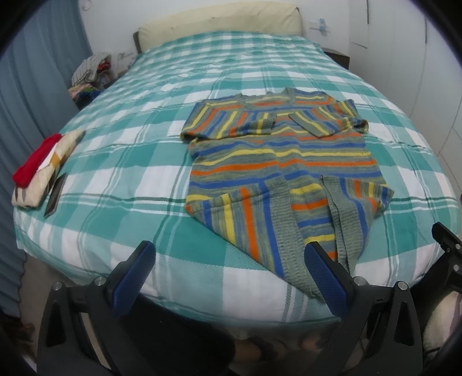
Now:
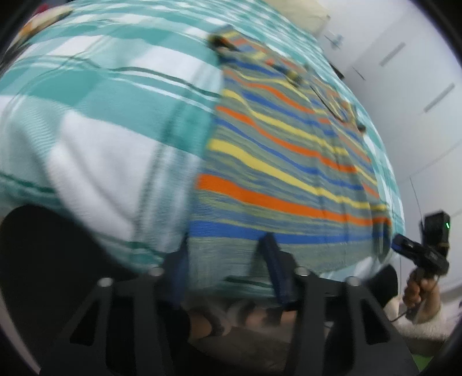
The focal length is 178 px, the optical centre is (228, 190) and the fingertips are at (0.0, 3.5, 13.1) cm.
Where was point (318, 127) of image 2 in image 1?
[278, 177]
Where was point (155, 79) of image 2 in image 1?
[150, 203]
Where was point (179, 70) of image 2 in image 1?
[162, 189]
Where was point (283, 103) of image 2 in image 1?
[241, 174]
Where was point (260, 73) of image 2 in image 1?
[222, 151]
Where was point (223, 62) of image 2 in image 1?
[193, 158]
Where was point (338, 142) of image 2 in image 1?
[306, 180]
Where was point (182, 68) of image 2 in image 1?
[163, 186]
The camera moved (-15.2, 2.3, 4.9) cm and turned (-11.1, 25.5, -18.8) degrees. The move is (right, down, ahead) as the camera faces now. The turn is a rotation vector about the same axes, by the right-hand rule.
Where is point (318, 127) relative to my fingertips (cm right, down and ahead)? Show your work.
Same point in image 1: (278, 177)
Lens distortion: too large to triangulate
Depth ≈ 20.9 cm
Right of the camera ≈ 12.2 cm
Down from the camera ≈ -8.5 cm
Offset = (right, down, depth) - fingertips = (12.2, -8.5, 20.9) - (0.0, 3.5, 13.1) = (12.2, -12.0, 7.8) cm
Is that point where the fingertips would close? no
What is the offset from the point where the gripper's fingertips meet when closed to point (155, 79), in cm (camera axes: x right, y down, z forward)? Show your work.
Same point in image 1: (150, 203)
Lens distortion: large, but it has little effect on this depth
Without the rotation = (150, 203) rotated by (11.1, -25.5, 18.8) degrees = (27, 112)
Disparity in x = 27 - 155 = -128 px
Pixels from centre = 27 - 228 = -201 px
Depth = (focal length * move right - pixels from centre * move ahead) / disparity = (178 * (-15.2) - (-201) * 4.9) / (-128) = (-2705.6 - (-984.9)) / (-128) = -1720.7 / (-128) = 13.4 cm
Right of the camera ≈ -7.0 cm
Down from the camera ≈ -10.5 cm
Offset = (right, down, depth) - fingertips = (-7.0, -10.5, 13.4) - (0.0, 3.5, 13.1) = (-7.0, -14.0, 0.3) cm
Is that point where the fingertips would close? no
